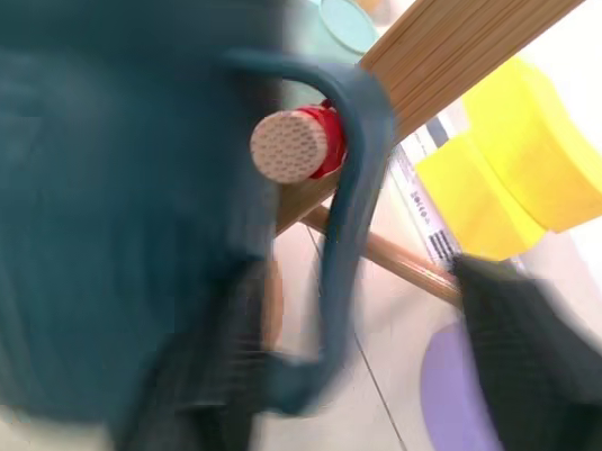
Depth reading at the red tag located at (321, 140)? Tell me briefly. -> 76 millimetres or so.
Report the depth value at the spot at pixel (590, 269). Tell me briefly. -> It's 527 millimetres away.
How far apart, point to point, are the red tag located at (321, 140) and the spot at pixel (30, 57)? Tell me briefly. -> Just about 48 millimetres.
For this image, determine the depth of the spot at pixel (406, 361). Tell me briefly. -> Roughly 297 millimetres from the viewpoint.
